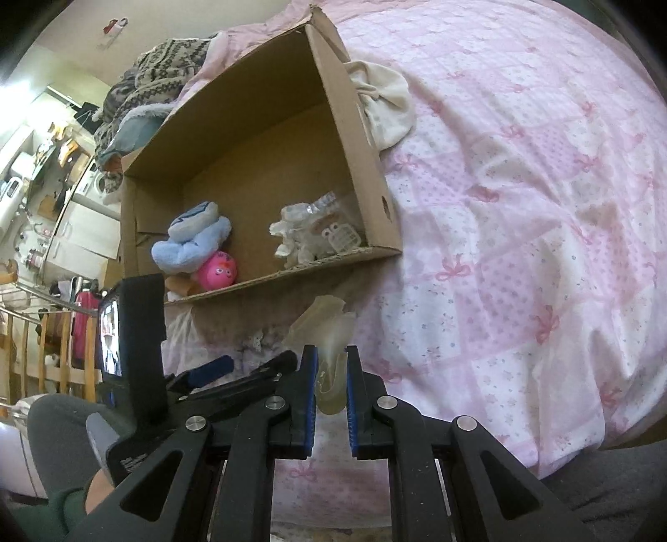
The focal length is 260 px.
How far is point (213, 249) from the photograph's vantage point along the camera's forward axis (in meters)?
0.245

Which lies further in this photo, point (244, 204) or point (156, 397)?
point (244, 204)

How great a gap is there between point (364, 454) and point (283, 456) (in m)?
0.024

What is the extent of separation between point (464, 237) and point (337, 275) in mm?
108

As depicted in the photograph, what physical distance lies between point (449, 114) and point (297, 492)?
381mm

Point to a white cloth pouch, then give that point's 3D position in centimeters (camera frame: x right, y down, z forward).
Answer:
(388, 104), at (6.4, -20.7, 22.8)

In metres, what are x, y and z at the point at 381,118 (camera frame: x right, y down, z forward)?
(0.052, -0.180, 0.223)

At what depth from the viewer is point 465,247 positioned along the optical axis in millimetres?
168

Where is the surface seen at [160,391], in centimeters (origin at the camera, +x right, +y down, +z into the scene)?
(-8.7, 5.2, 10.2)

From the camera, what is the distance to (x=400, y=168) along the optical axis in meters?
0.225

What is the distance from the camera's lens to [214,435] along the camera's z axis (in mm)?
65

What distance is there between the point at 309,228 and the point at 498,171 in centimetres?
17.8

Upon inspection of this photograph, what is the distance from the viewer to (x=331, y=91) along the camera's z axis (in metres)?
0.113

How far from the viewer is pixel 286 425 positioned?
7.1 cm

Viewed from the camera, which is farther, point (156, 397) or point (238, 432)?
point (156, 397)

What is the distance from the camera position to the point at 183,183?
1.020 feet

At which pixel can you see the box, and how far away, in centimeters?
(354, 146), 12.3 centimeters

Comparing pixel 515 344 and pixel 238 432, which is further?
pixel 515 344

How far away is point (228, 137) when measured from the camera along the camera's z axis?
24.3cm
